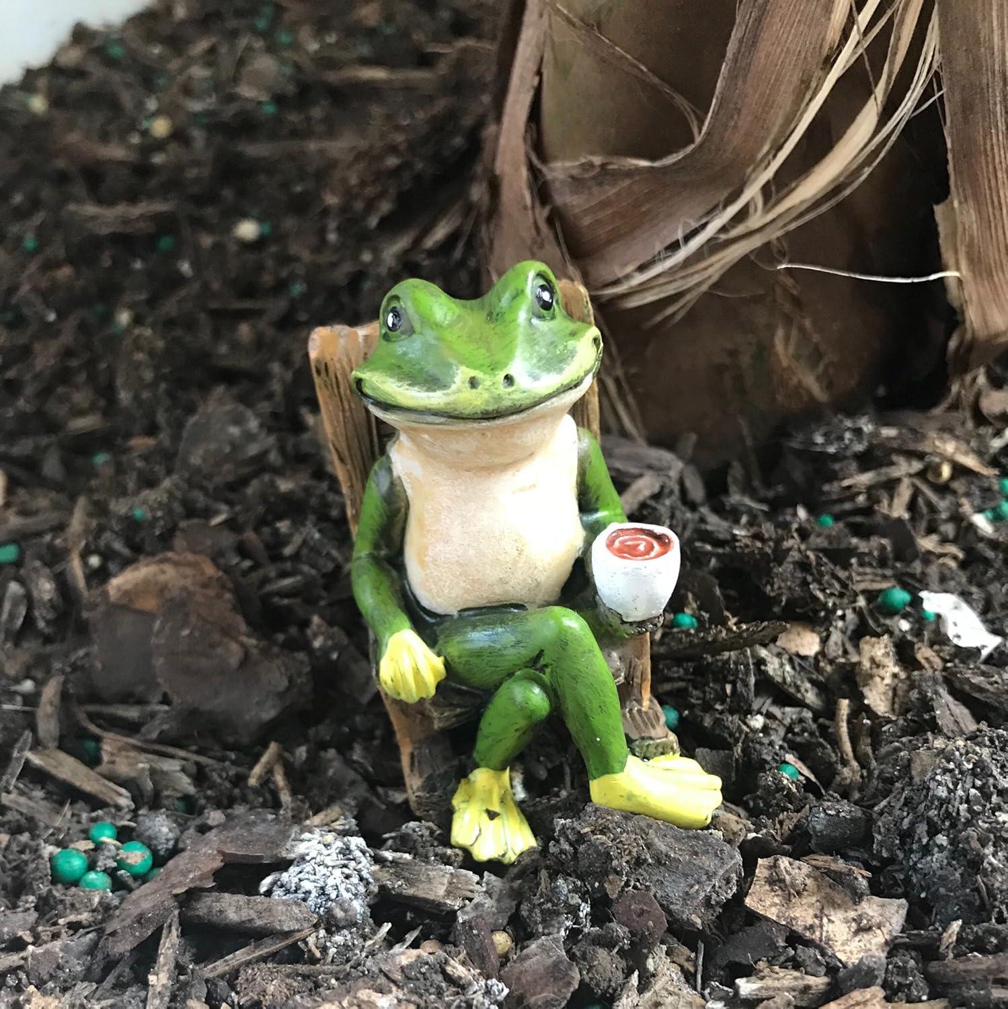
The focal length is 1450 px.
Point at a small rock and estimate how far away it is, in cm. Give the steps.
Location: (650, 862)
Edge pixels: (557, 833), (737, 888)
Size in pixels = sqrt((737 - 557)^2 + (888 - 833)^2) = 188 px
True size: about 2.0 cm
Depth = focal length * true size / size in pixels = 1450 * 2.0 / 188 = 15.4 cm
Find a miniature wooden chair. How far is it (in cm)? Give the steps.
Location: (449, 696)
Edge pixels: (360, 329), (445, 813)
Size in pixels = sqrt((445 - 360)^2 + (813 - 329)^2) = 491 px
True size: about 5.8 cm
Depth = focal length * true size / size in pixels = 1450 * 5.8 / 491 = 17.1 cm
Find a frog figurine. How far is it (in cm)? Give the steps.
Location: (500, 545)
Edge pixels: (436, 286), (533, 843)
Size in pixels = sqrt((533 - 436)^2 + (843 - 286)^2) = 565 px
True size: about 6.2 cm
Depth = focal length * true size / size in pixels = 1450 * 6.2 / 565 = 15.9 cm
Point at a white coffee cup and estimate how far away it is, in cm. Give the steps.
Location: (636, 568)
Edge pixels: (633, 522), (639, 621)
Size in pixels = sqrt((639 - 633)^2 + (621 - 522)^2) = 99 px
True size: about 1.1 cm
Depth = focal length * true size / size in pixels = 1450 * 1.1 / 99 = 16.1 cm
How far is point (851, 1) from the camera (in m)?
0.161
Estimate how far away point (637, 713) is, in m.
0.171
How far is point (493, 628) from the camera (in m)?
0.161
